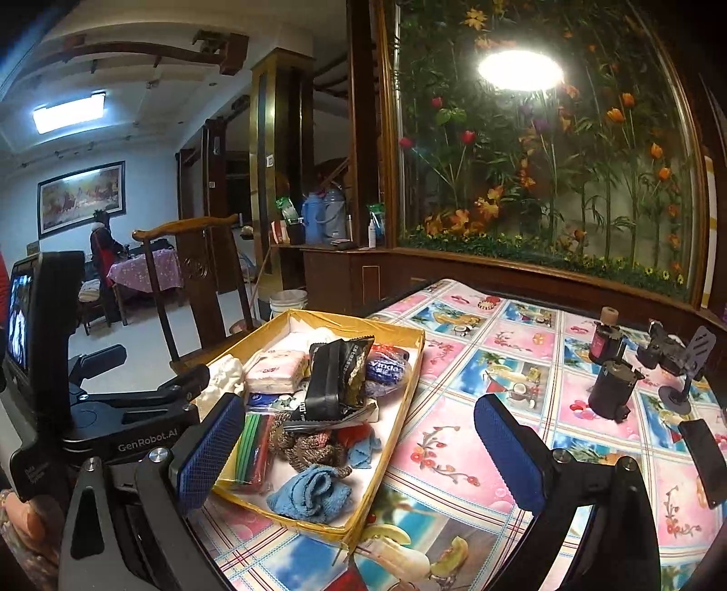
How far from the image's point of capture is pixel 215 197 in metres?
3.197

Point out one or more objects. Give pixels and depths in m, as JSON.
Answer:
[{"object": "desk", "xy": [459, 459], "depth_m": 0.230}]

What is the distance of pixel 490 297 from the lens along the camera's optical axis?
678mm

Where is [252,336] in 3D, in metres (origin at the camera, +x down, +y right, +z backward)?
(0.033, -0.155, -0.384)

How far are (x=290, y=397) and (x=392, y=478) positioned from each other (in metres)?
0.134

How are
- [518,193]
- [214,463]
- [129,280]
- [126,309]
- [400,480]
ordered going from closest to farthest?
[214,463], [400,480], [518,193], [129,280], [126,309]

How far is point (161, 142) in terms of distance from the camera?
3313mm

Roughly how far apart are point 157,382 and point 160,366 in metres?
0.252

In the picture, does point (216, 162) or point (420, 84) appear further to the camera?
point (216, 162)

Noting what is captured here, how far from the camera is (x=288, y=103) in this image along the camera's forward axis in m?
1.835

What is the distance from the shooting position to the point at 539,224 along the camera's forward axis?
1.125 metres

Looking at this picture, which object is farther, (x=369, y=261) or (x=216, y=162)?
(x=216, y=162)

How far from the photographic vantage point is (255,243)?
240.4cm

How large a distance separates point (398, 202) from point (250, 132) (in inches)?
65.80

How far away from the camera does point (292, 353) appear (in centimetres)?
33.2

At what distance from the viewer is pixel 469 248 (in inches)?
53.89

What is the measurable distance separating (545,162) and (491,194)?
34.5cm

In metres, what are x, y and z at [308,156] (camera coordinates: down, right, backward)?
(-1.379, -0.441, -2.139)
